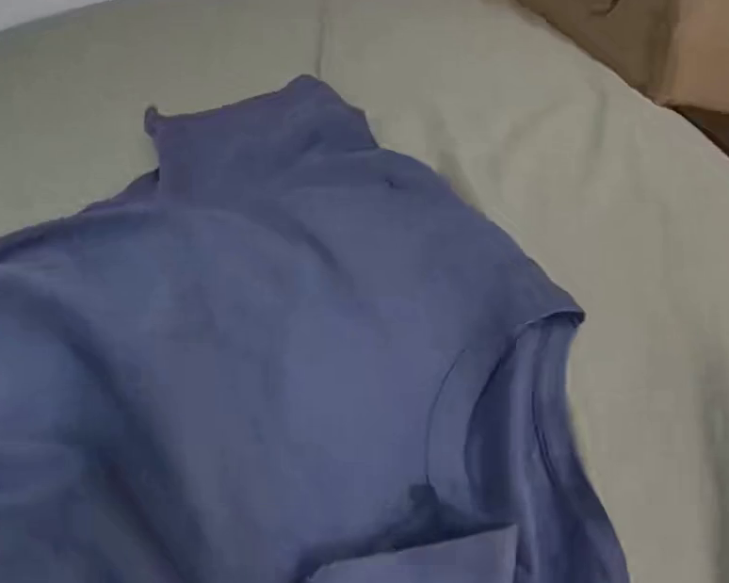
distance from camera to the point at (305, 501), in cm?
Answer: 20.6
Tell me the distance from the viewpoint to the point at (626, 417). Measure in cm.
Answer: 25.6
Between the point at (293, 445) and the point at (626, 417), what's the distance, in cm?
Answer: 17.1
